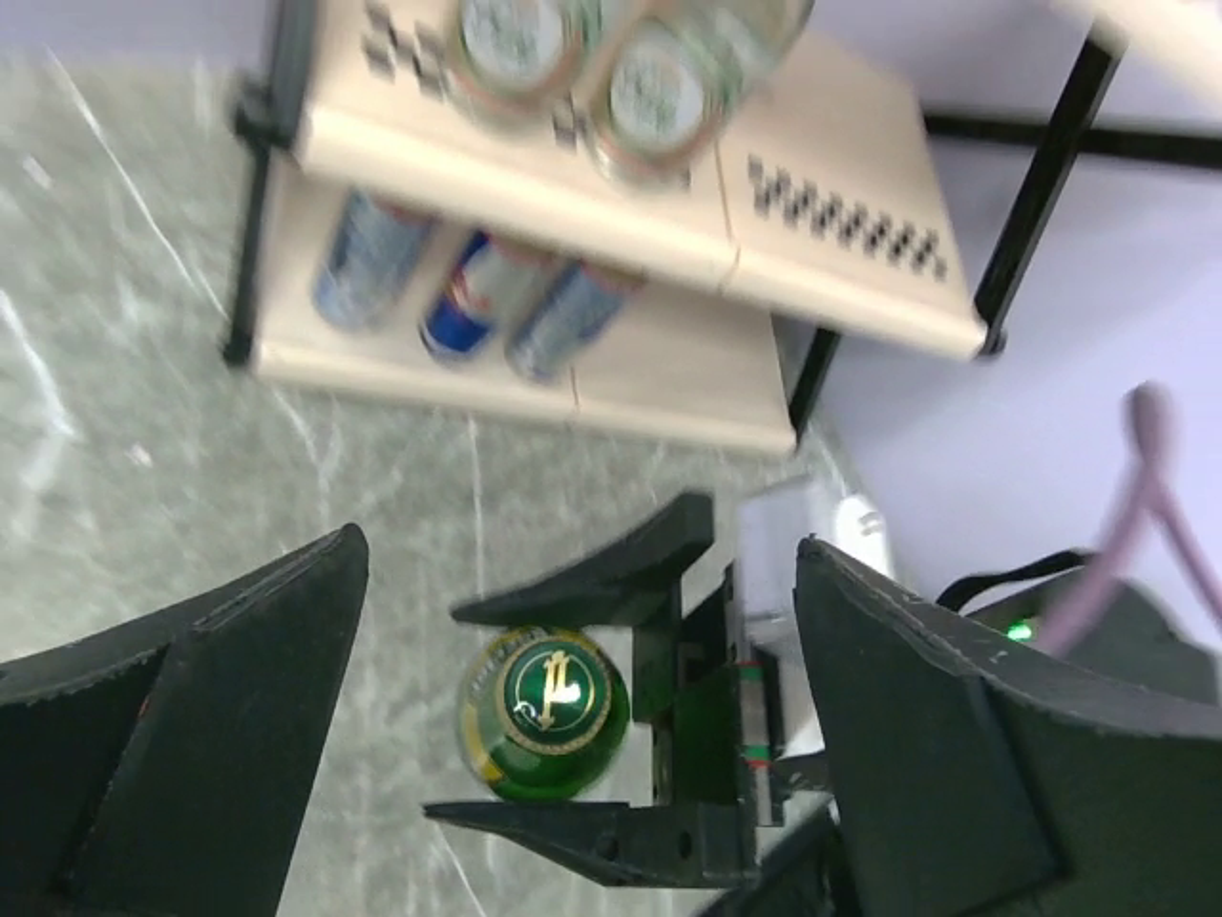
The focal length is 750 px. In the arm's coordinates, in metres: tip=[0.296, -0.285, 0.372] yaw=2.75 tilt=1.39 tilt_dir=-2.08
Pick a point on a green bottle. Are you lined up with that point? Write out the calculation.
Green bottle: pixel (541, 696)
Spot straight below the gripper: (273, 734)
Gap right in the image ≈ 0.041 m
Gap up in the image ≈ -0.010 m (measured parallel to the ground, though from here the point appears above the landing spot)
Image right, in the arm's axes = (cos(yaw), sin(yaw)) = (cos(2.75), sin(2.75)) = (-0.924, 0.382)
Image up, in the arm's axes = (-sin(yaw), cos(yaw)) = (-0.382, -0.924)
Move = gap right × image right + gap up × image up = 0.041 × (-0.924, 0.382) + (-0.010) × (-0.382, -0.924) = (-0.034, 0.025) m
New position = tip + move = (0.296, -0.285) + (-0.034, 0.025) = (0.262, -0.260) m
Distance to move = √((-0.034)² + 0.025²) = 0.042 m
Lined up (within 0.02 m)? 0.042 ≥ 0.02, so no
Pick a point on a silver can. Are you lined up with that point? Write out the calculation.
Silver can: pixel (587, 297)
Spot straight below the gripper: (273, 734)
Gap right in the image ≈ 0.113 m
Gap up in the image ≈ 0.260 m
Image right, in the arm's axes = (cos(yaw), sin(yaw)) = (cos(2.75), sin(2.75)) = (-0.924, 0.382)
Image up, in the arm's axes = (-sin(yaw), cos(yaw)) = (-0.382, -0.924)
Move = gap right × image right + gap up × image up = 0.113 × (-0.924, 0.382) + 0.260 × (-0.382, -0.924) = (-0.204, -0.197) m
New position = tip + move = (0.296, -0.285) + (-0.204, -0.197) = (0.092, -0.482) m
Distance to move = √((-0.204)² + (-0.197)²) = 0.284 m
Lined up (within 0.02 m)? 0.284 ≥ 0.02, so no
